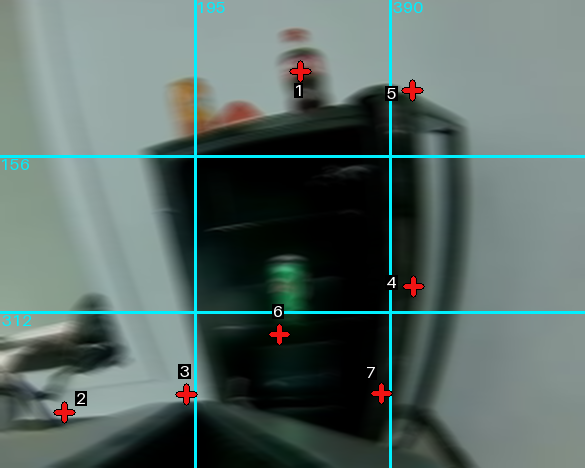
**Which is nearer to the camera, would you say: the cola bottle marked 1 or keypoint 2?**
Closer: the cola bottle marked 1

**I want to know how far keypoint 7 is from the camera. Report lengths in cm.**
48.0 cm, roughly.

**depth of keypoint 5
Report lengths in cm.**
Estimated at 73.4 cm.

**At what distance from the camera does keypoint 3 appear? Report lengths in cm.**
The camera is 86.2 cm from keypoint 3.

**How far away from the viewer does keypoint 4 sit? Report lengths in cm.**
Somewhere near 40.9 cm.

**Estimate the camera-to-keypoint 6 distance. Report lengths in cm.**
52.4 cm.

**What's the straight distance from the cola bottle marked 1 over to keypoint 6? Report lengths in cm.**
Around 49.4 cm.

